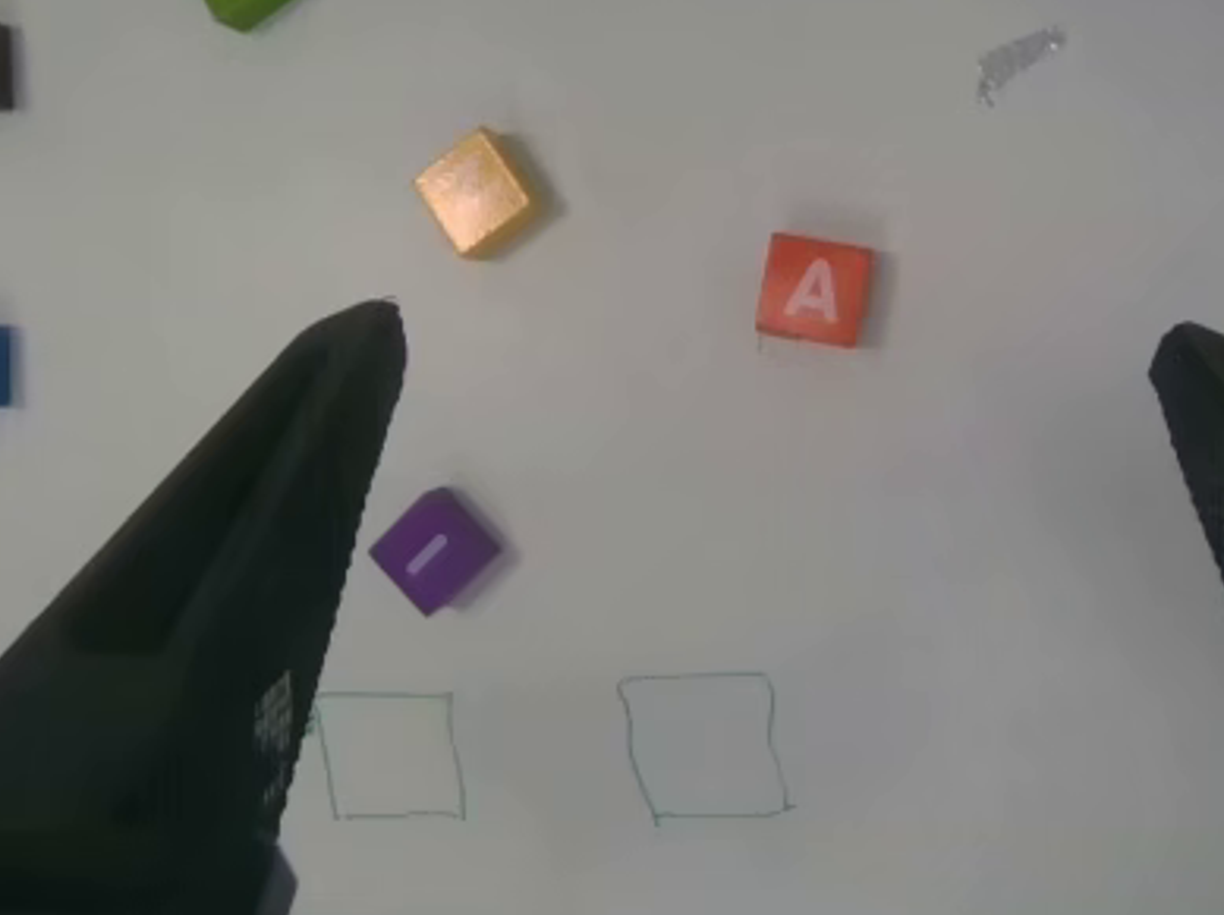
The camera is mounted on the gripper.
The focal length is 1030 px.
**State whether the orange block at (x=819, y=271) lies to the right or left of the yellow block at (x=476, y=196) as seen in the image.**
right

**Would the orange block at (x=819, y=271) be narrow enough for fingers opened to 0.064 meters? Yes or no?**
yes

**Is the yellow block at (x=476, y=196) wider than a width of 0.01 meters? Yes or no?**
yes

